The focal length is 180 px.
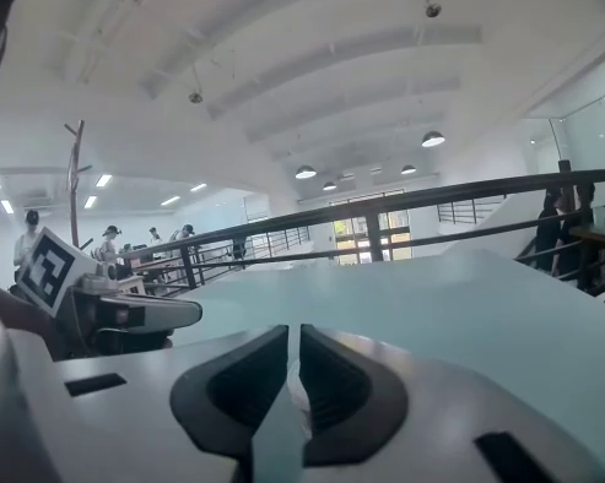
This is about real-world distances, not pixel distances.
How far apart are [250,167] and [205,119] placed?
1.899 metres

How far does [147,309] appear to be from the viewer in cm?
14.1

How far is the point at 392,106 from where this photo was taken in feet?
12.350

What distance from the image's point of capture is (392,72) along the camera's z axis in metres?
2.790

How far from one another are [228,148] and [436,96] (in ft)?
17.584

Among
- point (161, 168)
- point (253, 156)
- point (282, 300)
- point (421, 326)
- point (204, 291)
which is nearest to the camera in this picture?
point (421, 326)

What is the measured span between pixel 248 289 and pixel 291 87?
423.3 centimetres

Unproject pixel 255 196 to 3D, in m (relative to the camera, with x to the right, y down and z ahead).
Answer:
(-1.478, -1.423, 5.663)

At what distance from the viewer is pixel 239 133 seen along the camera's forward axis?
4.414 m

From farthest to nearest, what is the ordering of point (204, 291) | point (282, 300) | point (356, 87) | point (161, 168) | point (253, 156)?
1. point (253, 156)
2. point (356, 87)
3. point (161, 168)
4. point (204, 291)
5. point (282, 300)

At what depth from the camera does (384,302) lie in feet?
1.411

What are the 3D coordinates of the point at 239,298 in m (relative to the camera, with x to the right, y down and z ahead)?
(-0.221, 0.205, 0.626)

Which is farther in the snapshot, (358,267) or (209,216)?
(209,216)

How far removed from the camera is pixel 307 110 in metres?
4.034

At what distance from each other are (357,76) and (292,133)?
2.316 meters

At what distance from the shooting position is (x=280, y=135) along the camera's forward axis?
4805mm

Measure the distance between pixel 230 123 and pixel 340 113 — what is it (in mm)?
2838

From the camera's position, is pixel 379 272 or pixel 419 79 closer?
pixel 379 272

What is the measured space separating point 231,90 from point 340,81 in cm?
227.4

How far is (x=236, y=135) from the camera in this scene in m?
4.322

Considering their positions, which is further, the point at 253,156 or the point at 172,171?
the point at 253,156

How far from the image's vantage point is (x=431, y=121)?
4160 mm

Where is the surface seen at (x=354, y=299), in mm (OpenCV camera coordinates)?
(139, 157, 482)
